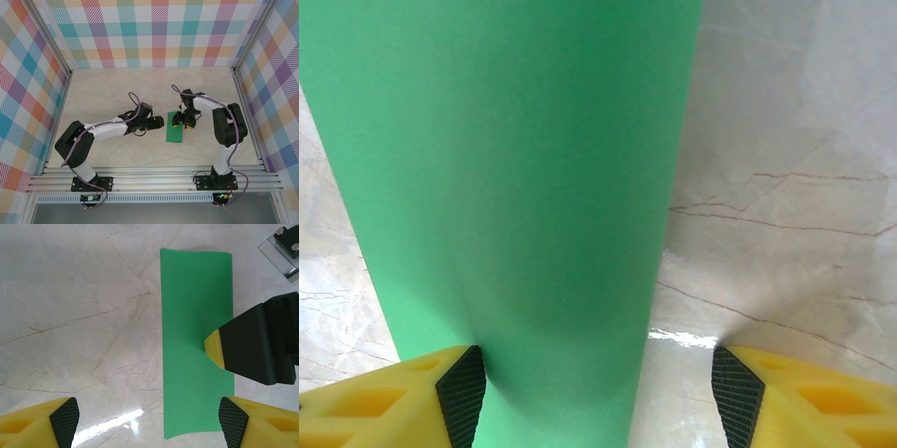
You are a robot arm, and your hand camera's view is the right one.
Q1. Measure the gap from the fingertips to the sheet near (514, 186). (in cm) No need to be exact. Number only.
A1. 5

